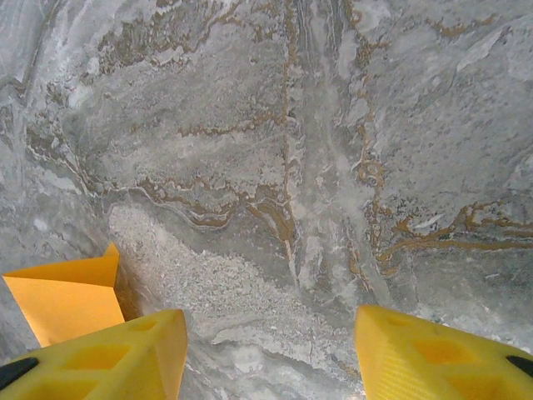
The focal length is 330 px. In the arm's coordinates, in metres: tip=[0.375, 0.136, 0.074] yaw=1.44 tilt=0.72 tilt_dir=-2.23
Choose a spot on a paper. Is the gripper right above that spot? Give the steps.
Paper: at (67, 300)
Where the gripper would land: (351, 271)
Error right in the picture ~ -0.194 m
Error up in the picture ~ -0.045 m
Picture right, in the arm's axes = (cos(yaw), sin(yaw)) = (cos(1.44), sin(1.44)) = (0.130, 0.991)
Picture up, in the arm's axes = (-sin(yaw), cos(yaw)) = (-0.991, 0.130)
Move = error right * picture right + error up * picture up = -0.194 * (0.130, 0.991) + (-0.045) * (-0.991, 0.130) = (0.019, -0.198) m
New position = tip + move = (0.375, 0.136) + (0.019, -0.198) = (0.394, -0.062) m
Distance to move = sqrt(0.019**2 + (-0.198)**2) = 0.199 m
Lined up (within 0.02 m)? 0.199 >= 0.02, so no
